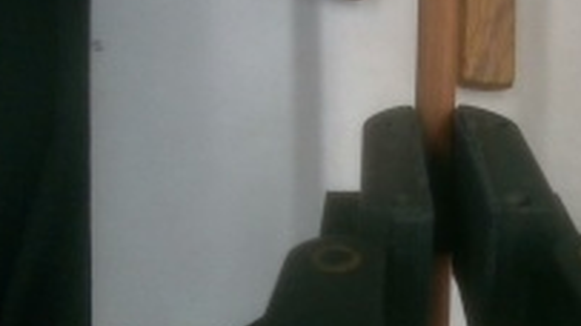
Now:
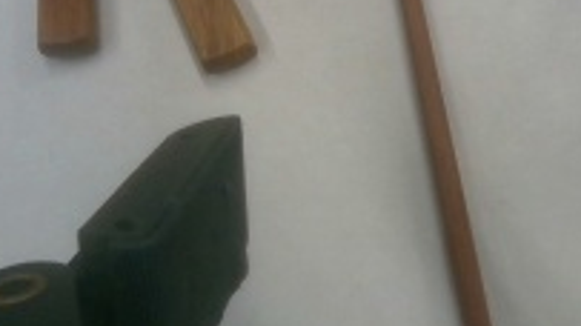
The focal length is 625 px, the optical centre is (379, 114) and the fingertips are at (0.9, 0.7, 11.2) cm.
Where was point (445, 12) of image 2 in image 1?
out of view
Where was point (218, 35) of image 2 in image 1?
[489, 61]
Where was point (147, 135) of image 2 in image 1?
[371, 108]
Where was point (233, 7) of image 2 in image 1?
[514, 37]
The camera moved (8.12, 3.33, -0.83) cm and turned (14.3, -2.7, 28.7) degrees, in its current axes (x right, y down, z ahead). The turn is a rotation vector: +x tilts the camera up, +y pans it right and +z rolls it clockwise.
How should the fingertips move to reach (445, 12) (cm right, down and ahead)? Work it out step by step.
In image 1: out of view, so can't triangulate
Depth by eye ≈ 18.4 cm
Right of the camera = (x - centre x) · depth / focal length = (445 - 379) · 18.4 / 625 = 1.9 cm
Down from the camera = (y - centre y) · depth / focal length = (12 - 114) · 18.4 / 625 = -3.0 cm
Offset = (right, down, depth) - fingertips = (1.9, -3.0, 18.4) - (0.9, 0.7, 11.2) = (1.0, -3.7, 7.2) cm
Would closing now pinch that exact spot? no
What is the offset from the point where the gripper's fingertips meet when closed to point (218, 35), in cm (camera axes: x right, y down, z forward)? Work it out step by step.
In image 1: (489, 61)
Lens distortion: small
With the camera's turn undone = (489, 61) rotated by (-14.3, 2.7, -28.7) degrees = (518, 157)
Shift in x = 518 - 218 = 300 px
Pixels from centre = 518 - 379 = 139 px
Depth = (focal length · move right - pixels from centre · move ahead) / shift = (625 · 8.12 - 139 · (-0.83)) / 300 = (5075 - (-115.37)) / 300 = 5190.37 / 300 = 17.3 cm
Right of the camera = (x - centre x) · depth / focal length = (218 - 379) · 17.3 / 625 = -4.5 cm
Down from the camera = (y - centre y) · depth / focal length = (35 - 114) · 17.3 / 625 = -2.2 cm
Offset = (right, down, depth) - fingertips = (-4.5, -2.2, 17.3) - (0.9, 0.7, 11.2) = (-5.4, -2.9, 6.1) cm
Would closing now pinch that exact spot? no
